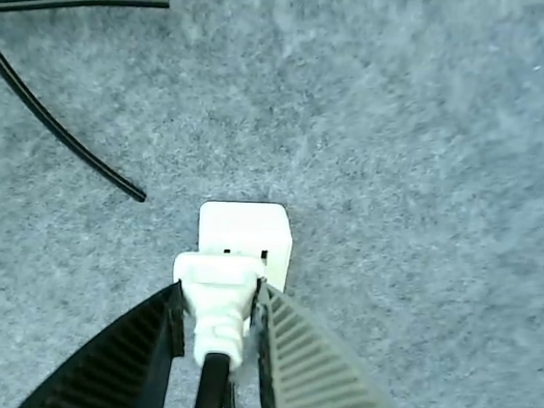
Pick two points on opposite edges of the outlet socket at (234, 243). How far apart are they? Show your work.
Actual size ≈ 3.0 cm
Endpoints: (198, 241), (291, 247)
Size in pixels = √((291 − 198)² + (247 − 241)²) = 93 px
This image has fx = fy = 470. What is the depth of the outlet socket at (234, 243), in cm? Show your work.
Distance = focal length × actual size / size in pixels = 470 × 3.0 / 93 = 15.2 cm
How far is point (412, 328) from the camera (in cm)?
19.6
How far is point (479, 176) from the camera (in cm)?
16.1
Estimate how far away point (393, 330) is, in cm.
19.6
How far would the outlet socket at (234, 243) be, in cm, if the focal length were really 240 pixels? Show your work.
Distance = focal length × actual size / size in pixels = 240 × 3.0 / 93 = 7.7 cm
